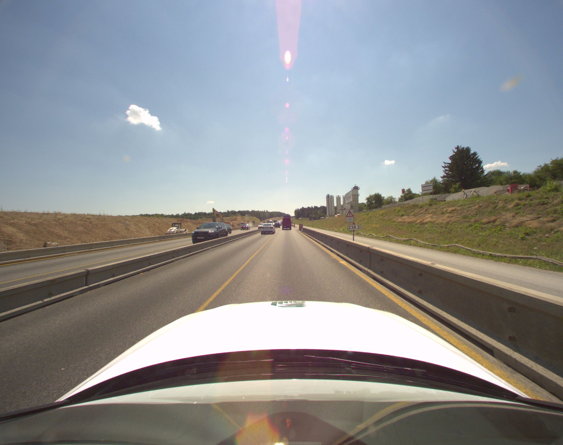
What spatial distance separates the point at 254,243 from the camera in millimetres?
15745

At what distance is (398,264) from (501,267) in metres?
5.13

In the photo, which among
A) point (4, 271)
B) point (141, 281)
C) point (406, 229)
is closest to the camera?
point (141, 281)

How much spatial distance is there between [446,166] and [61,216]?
112372 millimetres

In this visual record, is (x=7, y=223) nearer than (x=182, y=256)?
No

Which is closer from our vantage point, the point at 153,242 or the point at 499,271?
the point at 499,271

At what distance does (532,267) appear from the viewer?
6925mm

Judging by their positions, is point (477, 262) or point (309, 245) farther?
point (309, 245)

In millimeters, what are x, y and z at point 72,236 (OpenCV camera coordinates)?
(-36773, 2548, 36418)

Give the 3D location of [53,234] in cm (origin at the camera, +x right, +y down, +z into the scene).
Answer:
(-3741, 216, 3394)

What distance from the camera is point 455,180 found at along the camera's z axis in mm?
75849

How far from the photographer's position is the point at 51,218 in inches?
1485

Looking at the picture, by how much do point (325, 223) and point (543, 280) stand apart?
6269 centimetres

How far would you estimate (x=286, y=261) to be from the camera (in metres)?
8.24

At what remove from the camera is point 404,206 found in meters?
29.2

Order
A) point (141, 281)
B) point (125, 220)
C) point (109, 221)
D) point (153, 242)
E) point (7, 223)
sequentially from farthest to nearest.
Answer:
point (125, 220), point (109, 221), point (7, 223), point (153, 242), point (141, 281)

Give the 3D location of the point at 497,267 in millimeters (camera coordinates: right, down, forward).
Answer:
(6743, 1462, 6707)

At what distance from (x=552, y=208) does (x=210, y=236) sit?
2145 cm

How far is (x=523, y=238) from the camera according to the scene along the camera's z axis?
11135 millimetres

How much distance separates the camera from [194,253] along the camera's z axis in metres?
10.5

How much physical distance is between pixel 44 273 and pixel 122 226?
174 ft

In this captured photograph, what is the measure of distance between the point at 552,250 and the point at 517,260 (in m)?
1.91

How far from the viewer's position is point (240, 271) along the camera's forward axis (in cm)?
669
